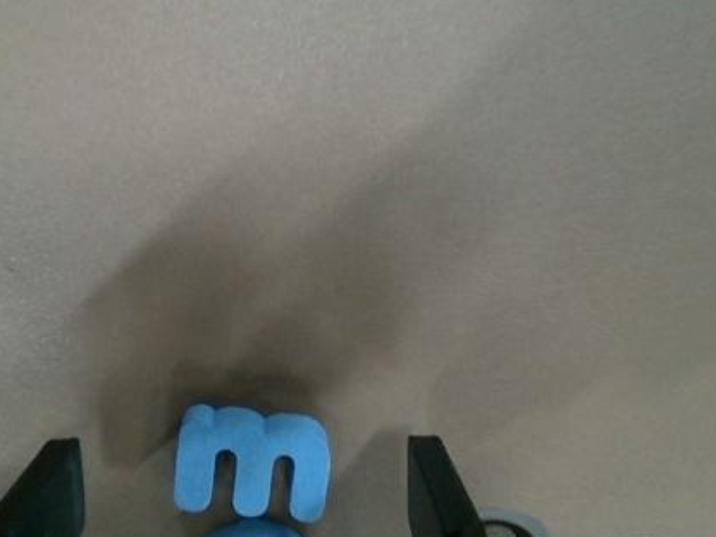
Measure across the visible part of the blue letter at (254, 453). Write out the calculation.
Physical size ≈ 2.5 cm
Edge pixels: (248, 517), (258, 414)
Size in pixels = √((258 − 248)² + (517 − 414)²) = 103 px
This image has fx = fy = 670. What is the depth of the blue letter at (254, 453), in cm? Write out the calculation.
Depth = focal length × physical size ÷ size in pixels = 670 × 2.5 ÷ 103 = 16.3 cm
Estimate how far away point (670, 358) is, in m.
0.162
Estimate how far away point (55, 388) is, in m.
0.160
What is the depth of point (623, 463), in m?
0.167
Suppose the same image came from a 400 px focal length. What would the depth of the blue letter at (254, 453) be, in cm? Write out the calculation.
Depth = focal length × physical size ÷ size in pixels = 400 × 2.5 ÷ 103 = 9.7 cm
